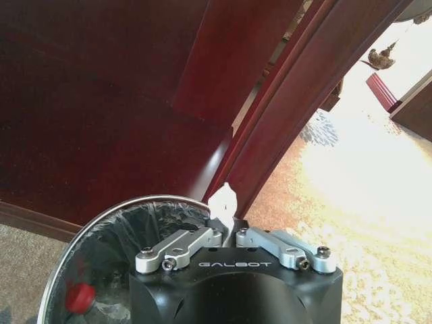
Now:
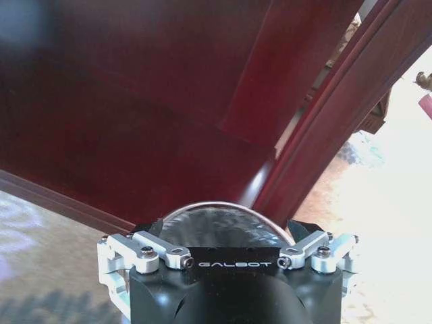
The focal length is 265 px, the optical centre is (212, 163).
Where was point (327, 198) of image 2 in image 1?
[284, 177]
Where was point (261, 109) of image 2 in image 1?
[216, 84]
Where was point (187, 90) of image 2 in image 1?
[131, 61]
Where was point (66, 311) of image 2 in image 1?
out of view
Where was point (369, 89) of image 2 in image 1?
[336, 58]
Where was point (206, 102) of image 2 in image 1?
[154, 75]
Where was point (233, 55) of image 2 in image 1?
[182, 20]
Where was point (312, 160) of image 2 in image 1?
[272, 142]
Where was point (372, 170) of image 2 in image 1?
[327, 147]
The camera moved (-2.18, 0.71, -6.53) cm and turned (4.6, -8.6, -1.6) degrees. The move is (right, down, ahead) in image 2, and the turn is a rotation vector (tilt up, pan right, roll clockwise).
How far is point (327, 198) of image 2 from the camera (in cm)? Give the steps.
Match in image 1: (284, 177)
Lens distortion: small
With the camera's turn undone = (284, 177) rotated by (-4.6, 8.6, 1.6) degrees = (329, 203)
Parallax in y = 203 - 198 = 5 px, too small to triangulate
Depth by eye ≈ 93.5 cm
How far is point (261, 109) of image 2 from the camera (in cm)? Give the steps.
Match in image 1: (216, 84)
Lens distortion: small
With the camera's turn undone = (216, 84) rotated by (-4.6, 8.6, 1.6) degrees = (258, 106)
Parallax in x = 258 - 261 = -3 px, too small to triangulate
Depth by eye ≈ 75.5 cm
